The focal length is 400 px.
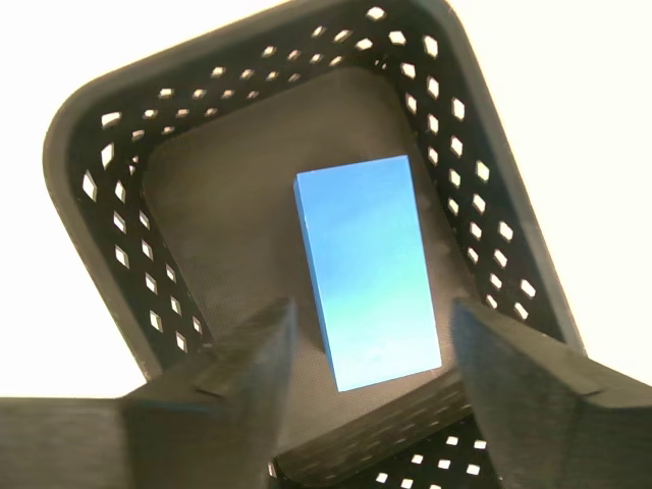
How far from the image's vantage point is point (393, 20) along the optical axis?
13.9cm

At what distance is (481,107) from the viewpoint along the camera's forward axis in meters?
0.131

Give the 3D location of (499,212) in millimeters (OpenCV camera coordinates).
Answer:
(60, -13, 146)

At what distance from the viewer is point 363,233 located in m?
0.141

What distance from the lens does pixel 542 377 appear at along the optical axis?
65 mm

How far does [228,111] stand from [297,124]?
0.098 ft

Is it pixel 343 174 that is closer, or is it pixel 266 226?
pixel 343 174

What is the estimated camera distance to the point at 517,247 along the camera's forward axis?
14.5 cm

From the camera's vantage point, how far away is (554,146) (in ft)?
0.652

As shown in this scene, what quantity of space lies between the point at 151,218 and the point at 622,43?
241 mm

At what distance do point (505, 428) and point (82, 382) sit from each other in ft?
0.574

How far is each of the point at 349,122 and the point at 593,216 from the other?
13.5 centimetres

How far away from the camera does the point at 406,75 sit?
16.3cm

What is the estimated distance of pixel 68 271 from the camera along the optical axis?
0.555 feet

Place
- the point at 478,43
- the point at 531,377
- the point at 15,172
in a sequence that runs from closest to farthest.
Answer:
the point at 531,377, the point at 15,172, the point at 478,43

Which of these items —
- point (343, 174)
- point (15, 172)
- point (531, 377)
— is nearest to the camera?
point (531, 377)

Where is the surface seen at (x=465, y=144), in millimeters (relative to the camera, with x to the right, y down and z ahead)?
(48, -38, 147)

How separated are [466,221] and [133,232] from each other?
0.134 metres

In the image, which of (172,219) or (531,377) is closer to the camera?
(531,377)

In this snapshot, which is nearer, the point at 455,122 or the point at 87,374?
the point at 455,122

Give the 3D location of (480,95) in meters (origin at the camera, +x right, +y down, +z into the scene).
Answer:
(0.047, -0.050, 0.130)

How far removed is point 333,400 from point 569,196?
15.6cm

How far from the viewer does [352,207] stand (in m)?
0.139
